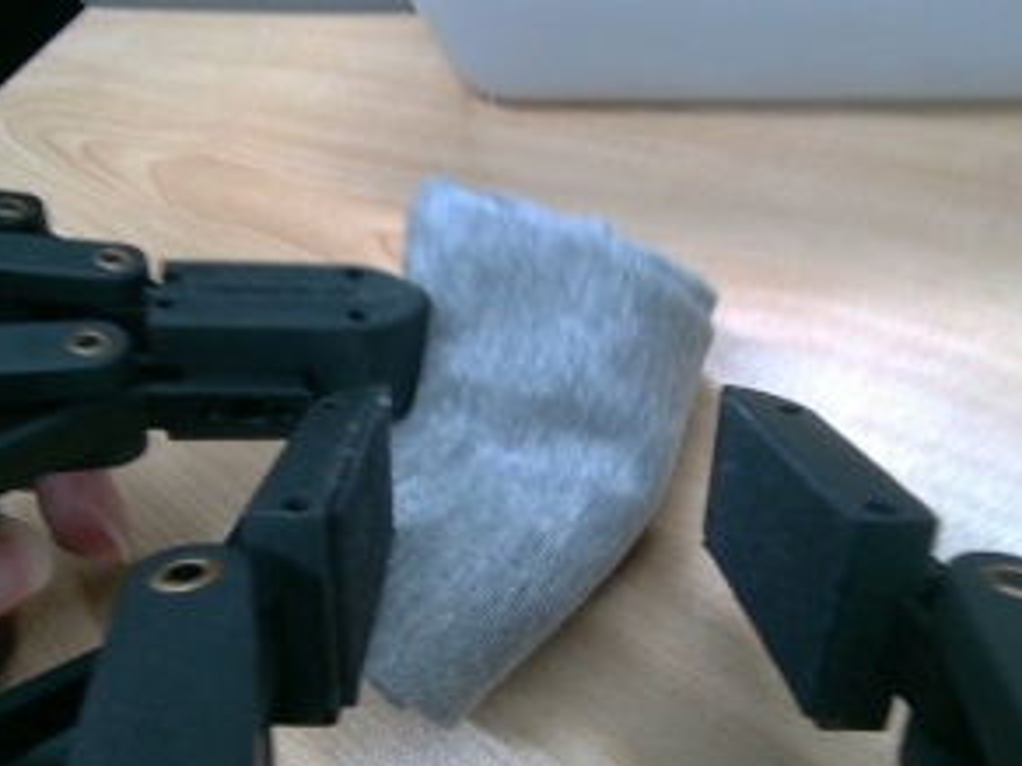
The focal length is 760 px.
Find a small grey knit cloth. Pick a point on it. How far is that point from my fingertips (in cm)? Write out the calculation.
Where the fingertips would meet: at (549, 463), depth ~ 11.2 cm
Small grey knit cloth: at (568, 327), depth ~ 9.6 cm
Forward = object depth - fingertip depth = 9.6 - 11.2 = -1.6 cm
Right of the fingertips ~ 0.1 cm
Down from the fingertips ~ -1.8 cm
Straight-line distance = sqrt(forward**2 + right**2 + down**2) = sqrt((-1.6)**2 + 0.1**2 + (-1.8)**2) = 2.4 cm
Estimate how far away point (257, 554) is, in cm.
6.7
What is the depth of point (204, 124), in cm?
27.5
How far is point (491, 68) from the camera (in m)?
0.197
